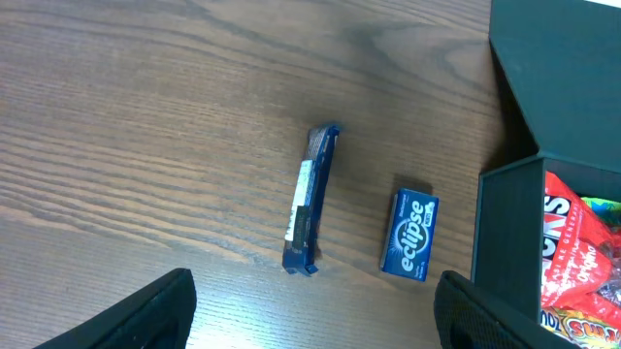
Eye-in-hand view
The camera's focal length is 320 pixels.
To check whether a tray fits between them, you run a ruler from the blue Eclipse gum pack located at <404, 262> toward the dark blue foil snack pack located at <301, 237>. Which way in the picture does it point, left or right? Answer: left
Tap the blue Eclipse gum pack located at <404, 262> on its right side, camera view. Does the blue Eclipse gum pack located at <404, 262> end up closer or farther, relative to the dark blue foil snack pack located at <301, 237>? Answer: closer
